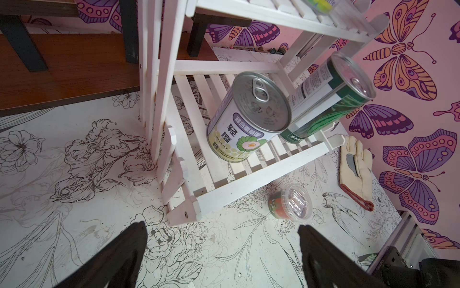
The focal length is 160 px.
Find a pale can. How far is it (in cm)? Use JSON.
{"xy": [251, 117], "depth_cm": 15.7}
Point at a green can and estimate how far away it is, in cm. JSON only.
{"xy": [339, 81], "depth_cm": 19.2}
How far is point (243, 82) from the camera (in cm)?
17.6
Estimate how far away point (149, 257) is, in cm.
24.8
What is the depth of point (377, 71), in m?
0.58
